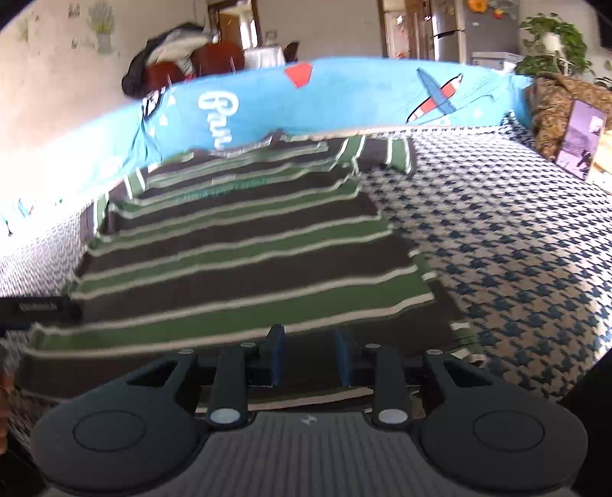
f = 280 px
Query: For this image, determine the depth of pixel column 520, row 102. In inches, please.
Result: 19.0
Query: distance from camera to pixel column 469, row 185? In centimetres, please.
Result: 32.8
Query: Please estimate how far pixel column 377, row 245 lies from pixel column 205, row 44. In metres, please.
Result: 1.945
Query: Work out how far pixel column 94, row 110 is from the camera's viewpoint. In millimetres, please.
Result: 1223
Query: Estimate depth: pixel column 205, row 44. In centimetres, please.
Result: 135.1
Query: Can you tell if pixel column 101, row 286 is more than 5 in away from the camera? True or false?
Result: True.
